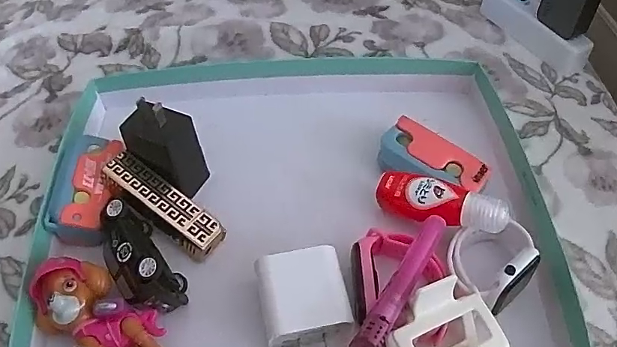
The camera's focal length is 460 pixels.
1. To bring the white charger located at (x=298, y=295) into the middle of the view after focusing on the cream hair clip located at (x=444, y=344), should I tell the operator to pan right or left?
left
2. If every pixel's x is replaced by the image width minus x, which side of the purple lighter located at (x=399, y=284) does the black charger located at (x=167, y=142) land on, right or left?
right
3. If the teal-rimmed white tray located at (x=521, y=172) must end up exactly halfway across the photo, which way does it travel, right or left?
left
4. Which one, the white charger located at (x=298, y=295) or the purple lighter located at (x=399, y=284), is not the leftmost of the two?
the purple lighter
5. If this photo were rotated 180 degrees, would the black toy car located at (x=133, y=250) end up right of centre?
yes
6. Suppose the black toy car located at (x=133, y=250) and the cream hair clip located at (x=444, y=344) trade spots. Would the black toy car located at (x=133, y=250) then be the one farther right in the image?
yes
